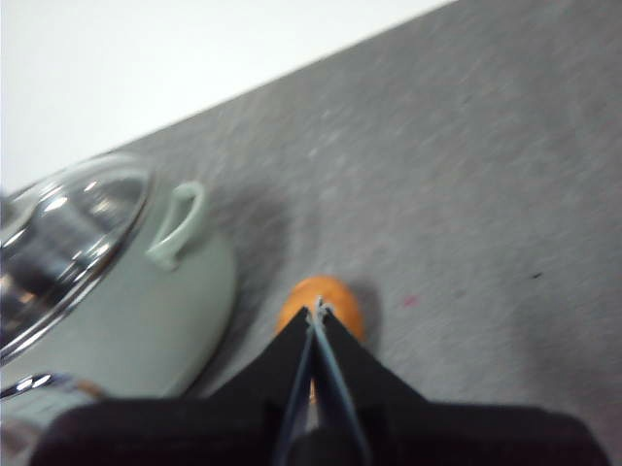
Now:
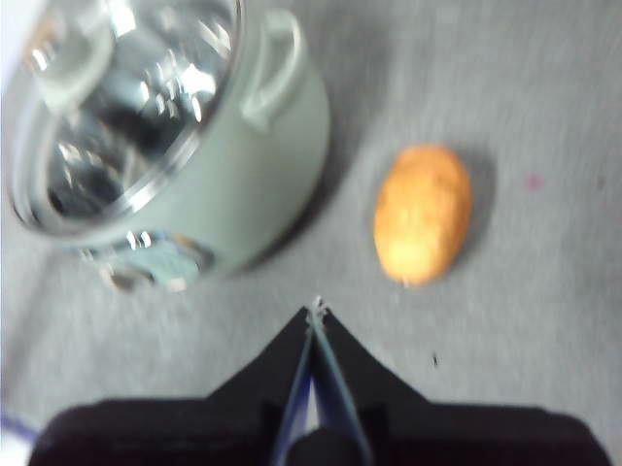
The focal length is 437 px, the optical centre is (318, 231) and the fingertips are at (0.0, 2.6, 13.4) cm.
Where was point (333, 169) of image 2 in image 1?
[240, 319]
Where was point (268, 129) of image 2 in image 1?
[172, 264]
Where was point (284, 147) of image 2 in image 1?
[190, 286]
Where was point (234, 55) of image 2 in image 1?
[143, 209]
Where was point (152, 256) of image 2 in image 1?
[35, 403]
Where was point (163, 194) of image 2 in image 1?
[53, 330]
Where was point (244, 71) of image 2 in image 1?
[151, 221]
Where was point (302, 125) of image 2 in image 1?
[208, 270]
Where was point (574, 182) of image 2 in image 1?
[439, 296]
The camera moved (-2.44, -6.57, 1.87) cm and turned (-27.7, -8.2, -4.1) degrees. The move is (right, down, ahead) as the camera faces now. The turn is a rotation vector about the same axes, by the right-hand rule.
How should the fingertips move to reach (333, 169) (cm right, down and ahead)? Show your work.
Match in image 1: (240, 319)
Lens distortion: small
Corrected for the turn = (240, 319) rotated by (27.7, 8.2, 4.1) degrees = (305, 100)
Parallax in y = 100 - 169 = -69 px
Pixels from centre = 100 - 231 = -131 px
Depth = (focal length · move down - pixels from centre · move ahead) / parallax = (437 · (-6.57) - (-131) · 1.87) / (-69) = (-2871.09 - (-244.97)) / (-69) = -2626.12 / (-69) = 38.1 cm
Right of the camera = (x - centre x) · depth / focal length = (333 - 318) · 38.1 / 437 = 1.3 cm
Down from the camera = (y - centre y) · depth / focal length = (169 - 231) · 38.1 / 437 = -5.4 cm
Offset = (right, down, depth) - fingertips = (1.3, -5.4, 38.1) - (0.0, 2.6, 13.4) = (1.3, -8.0, 24.7) cm
Would the fingertips close on that exact spot? no
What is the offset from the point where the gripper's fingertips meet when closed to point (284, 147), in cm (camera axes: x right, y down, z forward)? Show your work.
Match in image 1: (190, 286)
Lens distortion: small
Corrected for the turn = (190, 286) rotated by (27.7, 8.2, 4.1) degrees = (255, 61)
Parallax in y = 61 - 147 = -86 px
Pixels from centre = 61 - 231 = -170 px
Depth = (focal length · move down - pixels from centre · move ahead) / parallax = (437 · (-6.57) - (-170) · 1.87) / (-86) = (-2871.09 - (-317.9)) / (-86) = -2553.19 / (-86) = 29.7 cm
Right of the camera = (x - centre x) · depth / focal length = (284 - 318) · 29.7 / 437 = -2.3 cm
Down from the camera = (y - centre y) · depth / focal length = (147 - 231) · 29.7 / 437 = -5.7 cm
Offset = (right, down, depth) - fingertips = (-2.3, -5.7, 29.7) - (0.0, 2.6, 13.4) = (-2.3, -8.3, 16.3) cm
Would the fingertips close on that exact spot? no
